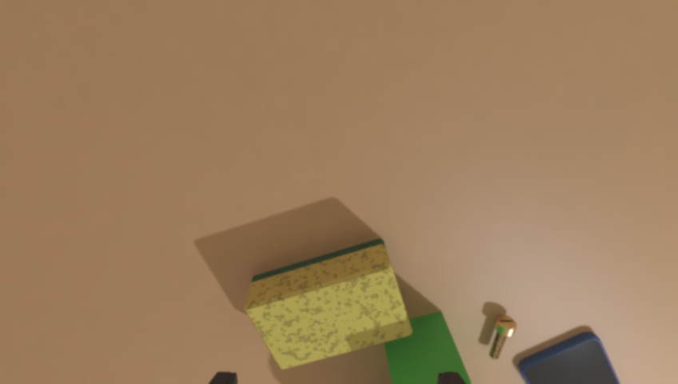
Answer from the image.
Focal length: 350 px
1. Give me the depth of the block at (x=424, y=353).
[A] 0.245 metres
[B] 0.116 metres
A
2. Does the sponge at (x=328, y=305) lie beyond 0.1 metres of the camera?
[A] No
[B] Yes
B
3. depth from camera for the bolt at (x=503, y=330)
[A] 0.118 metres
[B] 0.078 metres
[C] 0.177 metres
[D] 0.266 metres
D
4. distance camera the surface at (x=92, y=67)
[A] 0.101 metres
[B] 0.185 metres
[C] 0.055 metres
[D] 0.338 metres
B
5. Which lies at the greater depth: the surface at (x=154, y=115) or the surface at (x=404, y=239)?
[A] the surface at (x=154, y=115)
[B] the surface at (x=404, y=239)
B
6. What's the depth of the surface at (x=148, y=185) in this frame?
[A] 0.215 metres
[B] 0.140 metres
A
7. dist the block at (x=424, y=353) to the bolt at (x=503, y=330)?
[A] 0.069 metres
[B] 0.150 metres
A
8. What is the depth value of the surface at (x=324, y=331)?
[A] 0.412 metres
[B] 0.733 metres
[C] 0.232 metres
C
